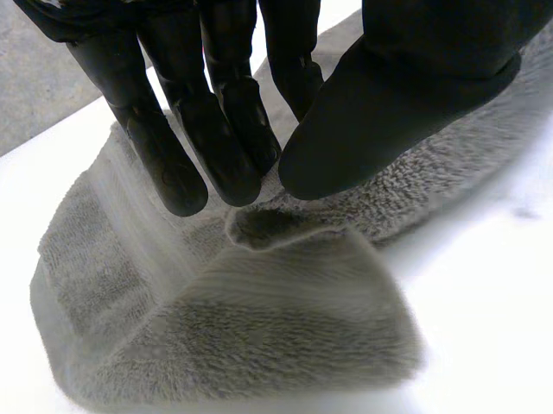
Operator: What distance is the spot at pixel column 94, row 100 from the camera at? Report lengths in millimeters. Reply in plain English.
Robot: From the lens, the spot at pixel column 94, row 100 is about 628 mm away.
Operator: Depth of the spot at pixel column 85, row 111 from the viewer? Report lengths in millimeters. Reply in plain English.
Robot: The depth of the spot at pixel column 85, row 111 is 606 mm.
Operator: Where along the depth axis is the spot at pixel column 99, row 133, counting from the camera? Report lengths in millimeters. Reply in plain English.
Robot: Judging by eye, the spot at pixel column 99, row 133 is 529 mm from the camera.
